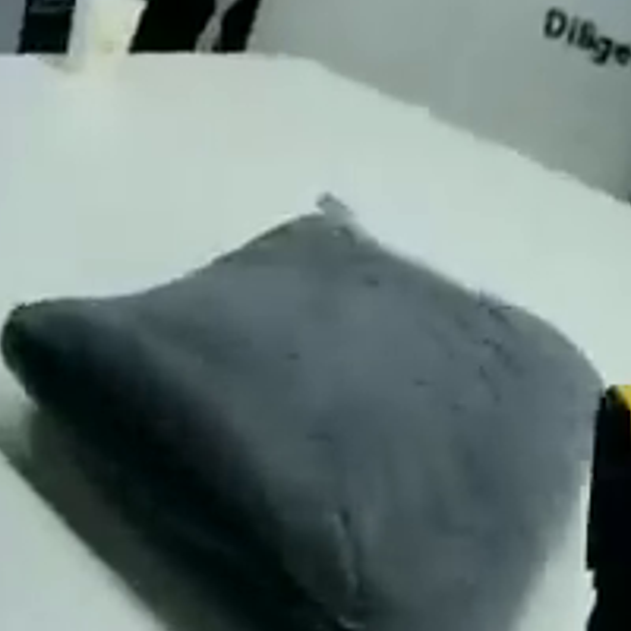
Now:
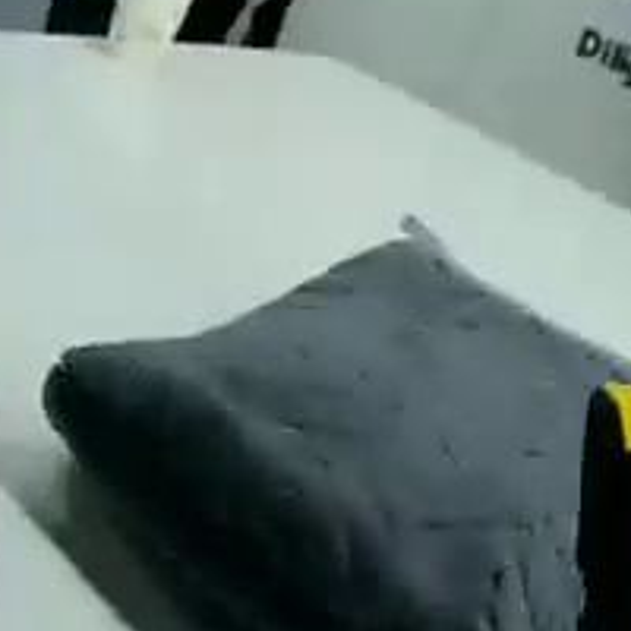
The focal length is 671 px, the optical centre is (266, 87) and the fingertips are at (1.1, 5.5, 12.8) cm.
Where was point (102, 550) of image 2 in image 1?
[66, 484]
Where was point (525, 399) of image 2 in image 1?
[418, 342]
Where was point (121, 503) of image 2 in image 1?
[82, 443]
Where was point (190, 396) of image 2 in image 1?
[130, 347]
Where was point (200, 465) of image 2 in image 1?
[141, 404]
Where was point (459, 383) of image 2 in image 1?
[359, 331]
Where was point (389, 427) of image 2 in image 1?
[286, 363]
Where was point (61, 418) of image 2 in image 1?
[20, 367]
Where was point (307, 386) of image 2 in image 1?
[227, 336]
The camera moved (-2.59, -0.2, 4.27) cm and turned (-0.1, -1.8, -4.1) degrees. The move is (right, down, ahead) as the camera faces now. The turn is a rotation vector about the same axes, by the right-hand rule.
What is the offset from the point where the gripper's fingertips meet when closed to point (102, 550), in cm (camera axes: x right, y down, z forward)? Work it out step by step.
Same point in image 1: (66, 484)
Lens distortion: too large to triangulate
Estimated depth ≈ 15.2 cm
Right of the camera ≈ -4.6 cm
Down from the camera ≈ 13.1 cm
From the fingertips = (right, down, depth) - fingertips = (-4.6, 13.1, 15.2) - (1.1, 5.5, 12.8) = (-5.7, 7.6, 2.4) cm
Would closing now pinch that exact spot? no
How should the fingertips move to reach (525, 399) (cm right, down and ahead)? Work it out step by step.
Same point in image 1: (418, 342)
Lens distortion: too large to triangulate
Estimated depth ≈ 18.3 cm
Right of the camera ≈ 8.1 cm
Down from the camera ≈ 9.8 cm
From the fingertips = (right, down, depth) - fingertips = (8.1, 9.8, 18.3) - (1.1, 5.5, 12.8) = (7.0, 4.3, 5.5) cm
Would closing now pinch that exact spot? no
